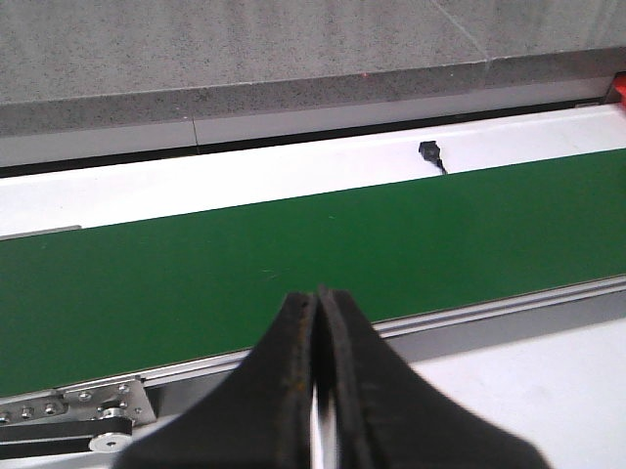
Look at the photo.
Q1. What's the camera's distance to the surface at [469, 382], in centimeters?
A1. About 40 cm from the camera.

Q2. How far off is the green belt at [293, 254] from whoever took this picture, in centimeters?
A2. It's about 41 cm away.

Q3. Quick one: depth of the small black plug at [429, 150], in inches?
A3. The depth is 24 in.

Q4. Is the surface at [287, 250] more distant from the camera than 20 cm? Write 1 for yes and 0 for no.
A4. 1

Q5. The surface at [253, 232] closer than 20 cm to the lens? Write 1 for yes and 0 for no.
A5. 0

